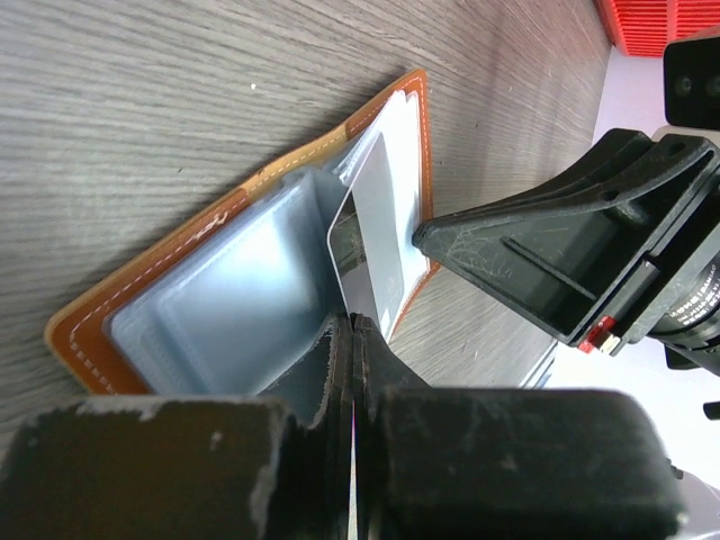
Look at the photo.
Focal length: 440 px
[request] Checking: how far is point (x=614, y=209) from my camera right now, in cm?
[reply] 18 centimeters
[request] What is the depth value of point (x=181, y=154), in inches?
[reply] 4 inches
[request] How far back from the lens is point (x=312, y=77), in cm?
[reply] 14 centimeters
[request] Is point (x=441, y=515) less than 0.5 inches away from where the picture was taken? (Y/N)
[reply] N
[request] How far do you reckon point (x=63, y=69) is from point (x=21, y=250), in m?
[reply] 0.04 meters
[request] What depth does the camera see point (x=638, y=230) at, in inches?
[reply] 7 inches
